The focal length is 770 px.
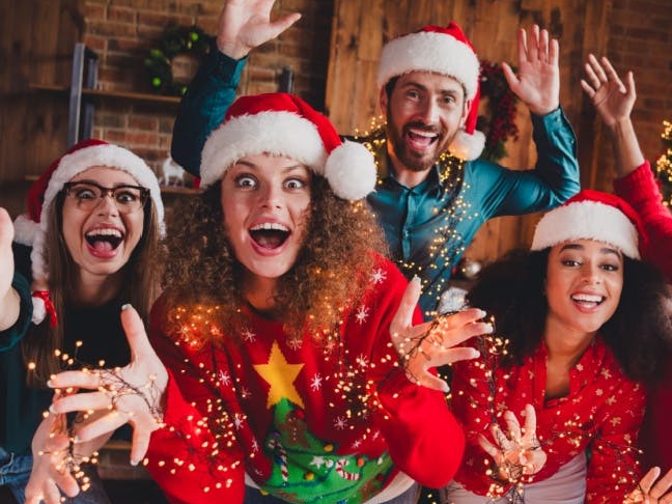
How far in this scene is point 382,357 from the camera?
1.67 meters

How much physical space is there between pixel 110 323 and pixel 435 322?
2.62 ft

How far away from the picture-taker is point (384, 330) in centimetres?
170

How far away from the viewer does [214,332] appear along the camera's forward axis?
172 cm

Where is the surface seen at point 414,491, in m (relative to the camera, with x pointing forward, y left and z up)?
(1.88, -0.19, -0.59)

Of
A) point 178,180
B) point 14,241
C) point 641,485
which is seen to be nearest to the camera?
point 641,485

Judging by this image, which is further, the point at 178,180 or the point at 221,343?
the point at 178,180

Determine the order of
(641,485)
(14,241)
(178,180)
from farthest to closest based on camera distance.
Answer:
(178,180)
(14,241)
(641,485)

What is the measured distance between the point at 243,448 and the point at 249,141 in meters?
0.68

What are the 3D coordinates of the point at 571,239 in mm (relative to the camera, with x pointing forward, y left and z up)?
(1805, -569, 32)

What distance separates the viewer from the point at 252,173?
1.70 m

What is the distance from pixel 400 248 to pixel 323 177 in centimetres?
57

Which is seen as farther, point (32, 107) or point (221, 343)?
point (32, 107)

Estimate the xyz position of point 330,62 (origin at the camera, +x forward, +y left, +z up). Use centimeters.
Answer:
(425, 2, 103)

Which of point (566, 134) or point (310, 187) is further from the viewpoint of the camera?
point (566, 134)

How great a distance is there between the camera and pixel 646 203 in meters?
2.10

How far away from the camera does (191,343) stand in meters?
1.73

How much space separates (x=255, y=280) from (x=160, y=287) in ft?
1.02

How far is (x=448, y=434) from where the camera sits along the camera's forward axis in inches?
63.8

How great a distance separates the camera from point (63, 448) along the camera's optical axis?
159 centimetres

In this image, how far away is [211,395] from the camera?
1.74 m

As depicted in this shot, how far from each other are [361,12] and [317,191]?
2.83m

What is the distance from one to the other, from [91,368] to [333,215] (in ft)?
2.15
